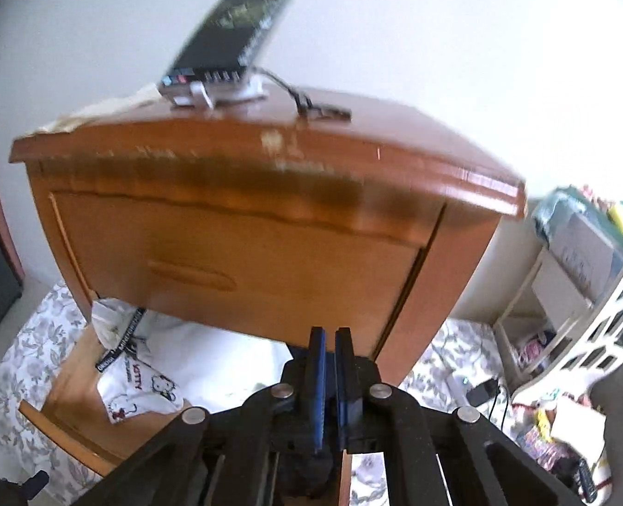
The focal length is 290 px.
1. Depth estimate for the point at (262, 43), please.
17.2 cm
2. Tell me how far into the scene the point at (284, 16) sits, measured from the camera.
37.8 cm
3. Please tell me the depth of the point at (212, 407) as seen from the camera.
29.9 cm
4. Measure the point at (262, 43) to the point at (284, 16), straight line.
33.5 cm
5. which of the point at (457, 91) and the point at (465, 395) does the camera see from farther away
The point at (465, 395)
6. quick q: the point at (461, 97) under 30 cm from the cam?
No
